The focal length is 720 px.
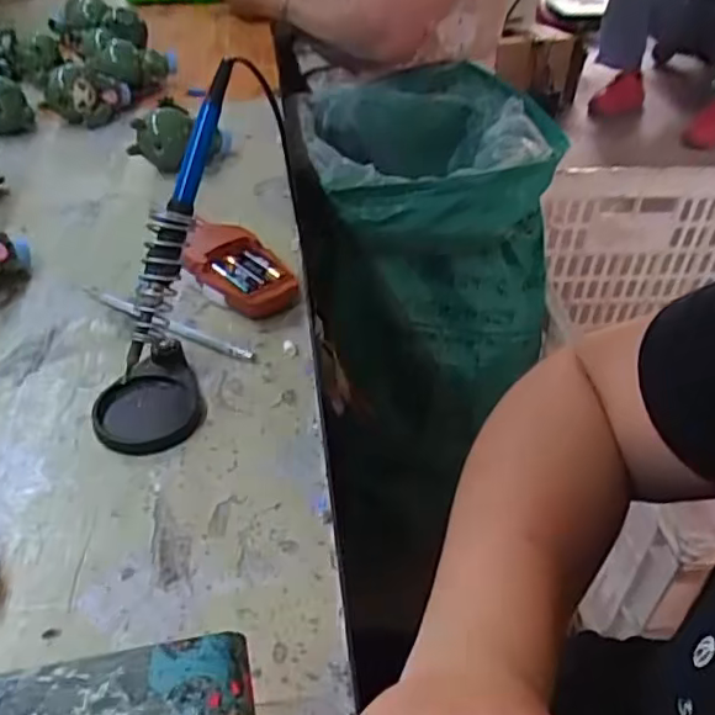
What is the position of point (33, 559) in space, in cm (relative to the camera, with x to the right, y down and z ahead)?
(-17.7, 11.0, 39.3)

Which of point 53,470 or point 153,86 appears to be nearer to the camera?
point 53,470

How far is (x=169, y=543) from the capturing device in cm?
40.3

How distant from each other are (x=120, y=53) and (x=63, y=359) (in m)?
0.549

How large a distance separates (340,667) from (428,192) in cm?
59.6

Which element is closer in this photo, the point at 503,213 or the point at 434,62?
the point at 503,213

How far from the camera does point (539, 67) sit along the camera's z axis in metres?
2.454

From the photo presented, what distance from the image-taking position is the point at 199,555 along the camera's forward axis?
15.65 inches

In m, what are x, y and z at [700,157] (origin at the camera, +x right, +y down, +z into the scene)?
(1.245, -0.727, 2.609)

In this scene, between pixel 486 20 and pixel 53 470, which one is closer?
pixel 53 470

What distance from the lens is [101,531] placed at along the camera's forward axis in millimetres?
407

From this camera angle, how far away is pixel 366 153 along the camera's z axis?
3.486 ft

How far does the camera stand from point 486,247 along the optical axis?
0.893m

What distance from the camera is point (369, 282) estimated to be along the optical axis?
2.922 feet

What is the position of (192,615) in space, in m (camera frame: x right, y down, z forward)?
(-0.085, 0.133, 0.371)

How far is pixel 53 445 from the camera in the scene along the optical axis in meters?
0.456

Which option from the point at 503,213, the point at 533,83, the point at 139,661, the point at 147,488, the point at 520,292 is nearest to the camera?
the point at 139,661

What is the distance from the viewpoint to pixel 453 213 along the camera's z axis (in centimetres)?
85.2

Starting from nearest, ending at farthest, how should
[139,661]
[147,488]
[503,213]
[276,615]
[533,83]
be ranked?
[139,661] < [276,615] < [147,488] < [503,213] < [533,83]

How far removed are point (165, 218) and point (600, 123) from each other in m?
2.559

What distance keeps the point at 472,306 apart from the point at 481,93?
0.342 meters

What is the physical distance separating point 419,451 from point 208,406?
51.5cm

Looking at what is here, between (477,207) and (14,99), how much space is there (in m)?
0.536
